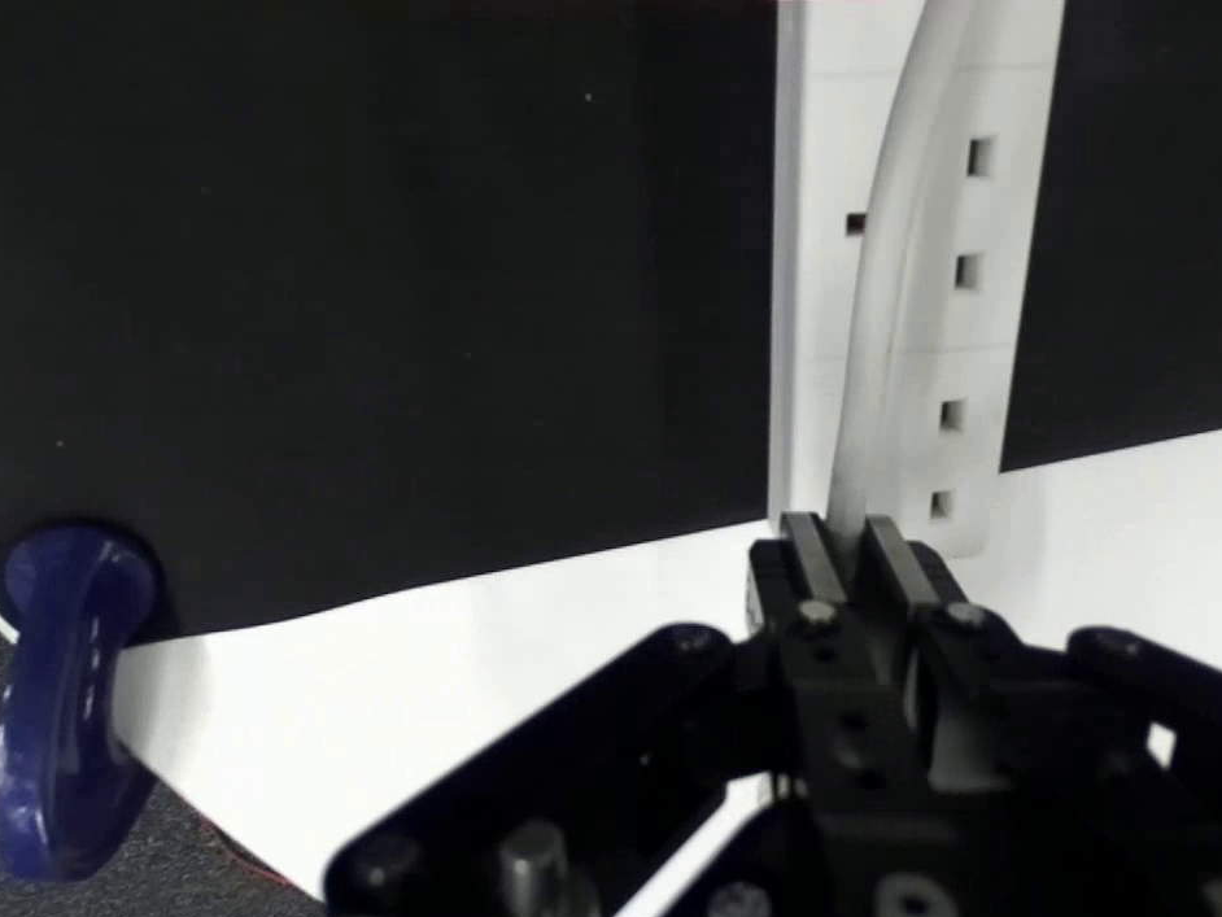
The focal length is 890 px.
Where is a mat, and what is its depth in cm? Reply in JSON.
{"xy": [367, 287], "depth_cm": 19.0}
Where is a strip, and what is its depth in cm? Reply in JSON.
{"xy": [1003, 310], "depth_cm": 18.8}
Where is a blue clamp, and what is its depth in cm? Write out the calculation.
Pixel: (70, 699)
Opposite edges: (70, 880), (80, 525)
Size in the image = √((80 - 70)² + (880 - 525)²) = 355 px
Physical size ≈ 8.7 cm
Depth = focal length × physical size / size in the image = 890 × 8.7 / 355 = 21.8 cm
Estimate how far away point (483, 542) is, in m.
0.221
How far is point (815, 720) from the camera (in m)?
0.098
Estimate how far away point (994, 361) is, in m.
0.193
